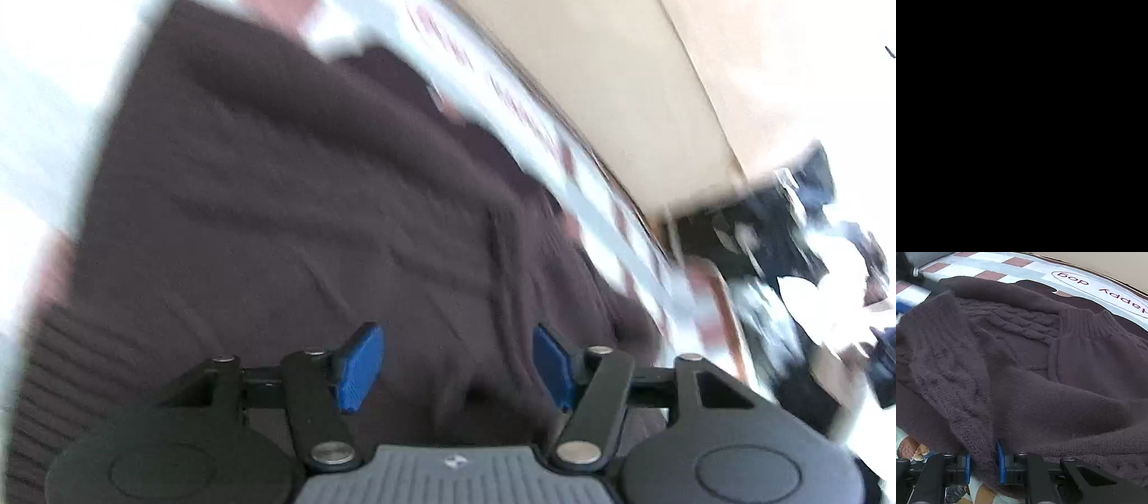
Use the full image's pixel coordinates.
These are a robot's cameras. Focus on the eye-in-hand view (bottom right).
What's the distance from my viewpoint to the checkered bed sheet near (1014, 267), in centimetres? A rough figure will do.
Looks like 50 centimetres.
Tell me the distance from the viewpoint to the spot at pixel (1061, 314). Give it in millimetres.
308 millimetres, roughly.
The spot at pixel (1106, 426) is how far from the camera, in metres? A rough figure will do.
0.17 metres from the camera.
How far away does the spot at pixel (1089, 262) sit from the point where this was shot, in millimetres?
About 477 millimetres from the camera.
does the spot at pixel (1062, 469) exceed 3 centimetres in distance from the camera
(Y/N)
Y
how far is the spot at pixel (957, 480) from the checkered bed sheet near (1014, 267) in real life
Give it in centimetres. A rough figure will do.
They're about 53 centimetres apart.
